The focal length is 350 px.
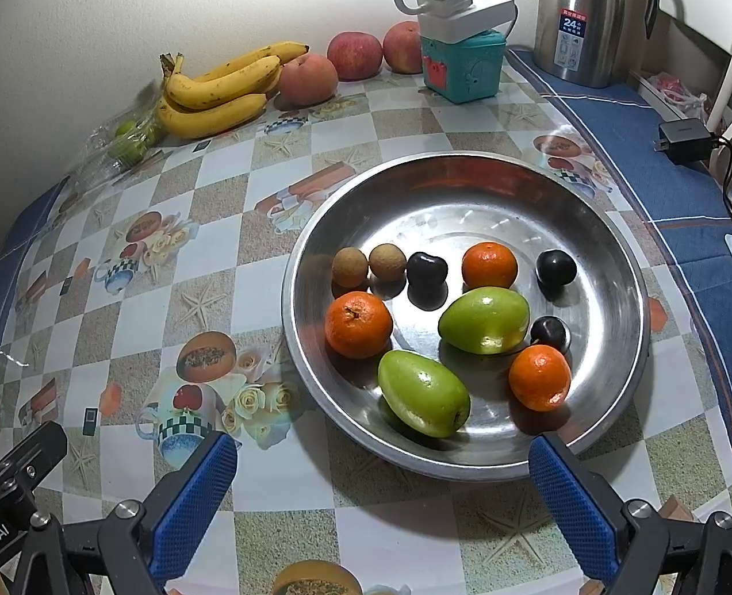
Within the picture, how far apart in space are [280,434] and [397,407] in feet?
0.257

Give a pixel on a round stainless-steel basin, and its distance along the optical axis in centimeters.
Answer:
[601, 260], 21.1 centimeters

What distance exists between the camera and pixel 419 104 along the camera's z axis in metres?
0.358

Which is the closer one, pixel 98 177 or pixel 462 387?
pixel 462 387

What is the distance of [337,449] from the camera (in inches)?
7.58

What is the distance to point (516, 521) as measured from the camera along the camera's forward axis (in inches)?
5.99

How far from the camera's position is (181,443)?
20.5cm

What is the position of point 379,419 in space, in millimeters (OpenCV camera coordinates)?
(7, 67, 186)

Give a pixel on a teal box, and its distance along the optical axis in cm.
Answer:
[459, 69], 31.3 cm

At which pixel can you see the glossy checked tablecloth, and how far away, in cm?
(290,520), 17.2 cm

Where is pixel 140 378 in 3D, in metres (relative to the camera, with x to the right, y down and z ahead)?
(-0.183, 0.060, 0.238)

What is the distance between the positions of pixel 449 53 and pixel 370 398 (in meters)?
0.343

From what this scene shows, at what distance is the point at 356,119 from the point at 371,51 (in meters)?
0.131

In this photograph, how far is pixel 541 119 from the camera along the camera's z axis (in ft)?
1.067

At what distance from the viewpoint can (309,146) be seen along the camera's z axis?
34.0 cm

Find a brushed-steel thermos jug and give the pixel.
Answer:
(582,8)

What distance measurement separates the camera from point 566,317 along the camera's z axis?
21.0 cm

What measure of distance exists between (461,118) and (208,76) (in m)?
0.339

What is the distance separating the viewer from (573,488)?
0.069m

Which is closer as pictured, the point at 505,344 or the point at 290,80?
the point at 505,344
